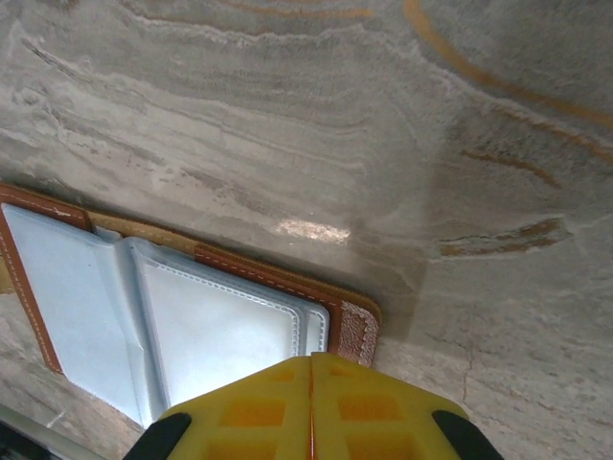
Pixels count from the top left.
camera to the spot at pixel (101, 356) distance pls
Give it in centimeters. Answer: The camera is 15.5 centimeters from the spot at pixel (101, 356).
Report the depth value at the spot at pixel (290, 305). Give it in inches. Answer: Around 3.9 inches.
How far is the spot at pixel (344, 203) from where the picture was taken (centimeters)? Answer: Maybe 8.9 centimeters.
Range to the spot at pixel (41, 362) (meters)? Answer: Approximately 0.215 meters.
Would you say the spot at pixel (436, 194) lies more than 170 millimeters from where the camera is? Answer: No.
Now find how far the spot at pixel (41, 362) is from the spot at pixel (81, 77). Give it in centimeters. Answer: Best guess: 18.7 centimeters.
